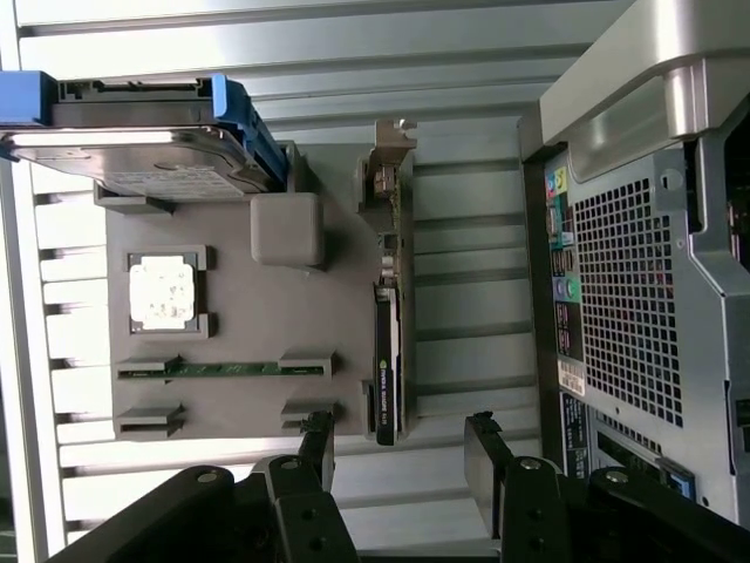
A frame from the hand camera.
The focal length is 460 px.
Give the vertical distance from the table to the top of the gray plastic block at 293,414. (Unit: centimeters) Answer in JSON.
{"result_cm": 2.7}
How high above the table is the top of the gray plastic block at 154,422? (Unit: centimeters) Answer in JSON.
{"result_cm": 3.3}
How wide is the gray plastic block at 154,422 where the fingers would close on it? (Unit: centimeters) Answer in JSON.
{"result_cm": 2.0}
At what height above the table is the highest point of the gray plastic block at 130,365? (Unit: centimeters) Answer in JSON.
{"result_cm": 3.4}
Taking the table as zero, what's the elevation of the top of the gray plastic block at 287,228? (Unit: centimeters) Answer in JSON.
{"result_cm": 14.6}
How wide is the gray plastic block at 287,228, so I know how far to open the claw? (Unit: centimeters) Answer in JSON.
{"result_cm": 2.9}
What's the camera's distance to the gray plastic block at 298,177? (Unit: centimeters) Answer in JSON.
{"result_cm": 30.1}
